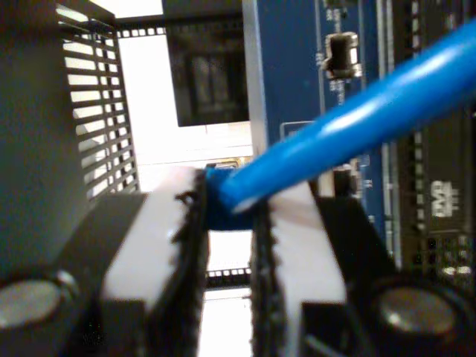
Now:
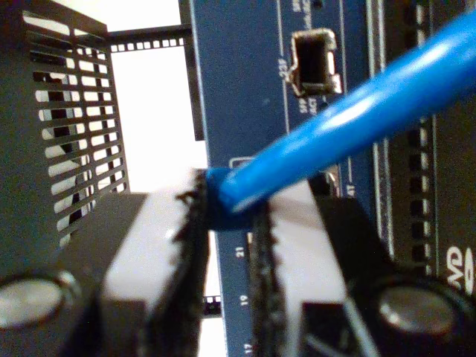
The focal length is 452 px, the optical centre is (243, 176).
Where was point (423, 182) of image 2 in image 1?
[416, 139]
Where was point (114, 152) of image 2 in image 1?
[123, 132]
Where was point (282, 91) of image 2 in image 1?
[318, 75]
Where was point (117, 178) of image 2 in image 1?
[126, 157]
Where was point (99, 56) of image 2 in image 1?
[106, 42]
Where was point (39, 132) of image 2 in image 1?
[71, 112]
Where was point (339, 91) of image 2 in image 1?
[358, 75]
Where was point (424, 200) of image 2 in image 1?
[416, 151]
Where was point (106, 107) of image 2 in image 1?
[114, 91]
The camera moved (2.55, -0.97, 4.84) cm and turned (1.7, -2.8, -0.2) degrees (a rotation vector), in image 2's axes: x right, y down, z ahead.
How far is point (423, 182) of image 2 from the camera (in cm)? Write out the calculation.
Same point in image 1: (416, 139)
Lens distortion: small
Corrected for the turn = (416, 139) rotated by (-1.7, 2.8, 0.2) degrees = (442, 153)
Shift in y = 153 - 182 = -29 px
Pixels from centre = 153 - 176 = -23 px
Depth = (focal length × move down - pixels from centre × move ahead) / shift = (452 × (-0.97) - (-23) × 4.84) / (-29) = (-438.44 - (-111.32)) / (-29) = -327.12 / (-29) = 11.3 cm
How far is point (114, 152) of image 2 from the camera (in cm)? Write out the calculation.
Same point in image 1: (123, 132)
Lens distortion: small
Corrected for the turn = (123, 132) rotated by (-1.7, 2.8, 0.2) degrees = (147, 146)
Shift in x = 147 - 114 = 33 px
Pixels from centre = 147 - 243 = -96 px
Depth = (focal length × move right - pixels from centre × move ahead) / shift = (452 × 2.55 - (-96) × 4.84) / 33 = (1152.6 - (-464.64)) / 33 = 1617.24 / 33 = 49.0 cm
